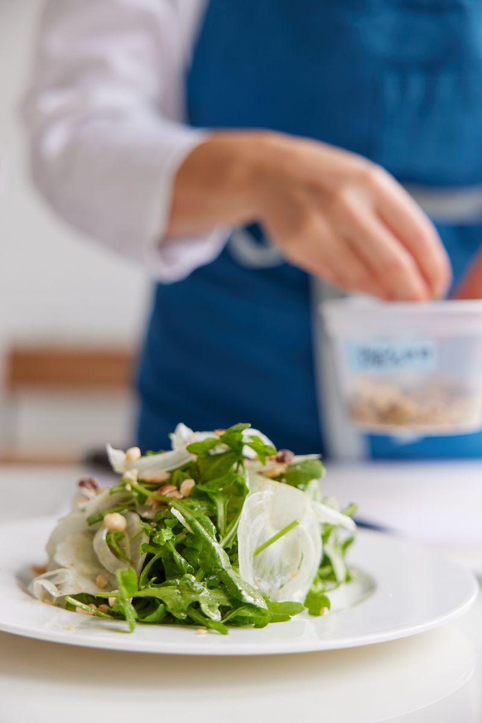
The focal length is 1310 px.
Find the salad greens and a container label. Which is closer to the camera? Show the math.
Salad greens: pixel (201, 536), depth ≈ 63.5 cm
Container label: pixel (392, 356), depth ≈ 89.4 cm
Comparison: 63.5 < 89.4
Answer: salad greens
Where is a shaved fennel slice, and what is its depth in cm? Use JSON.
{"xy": [287, 550], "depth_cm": 65.1}
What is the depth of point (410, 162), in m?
1.086
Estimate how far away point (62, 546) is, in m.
0.659
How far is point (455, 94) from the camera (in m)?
1.075
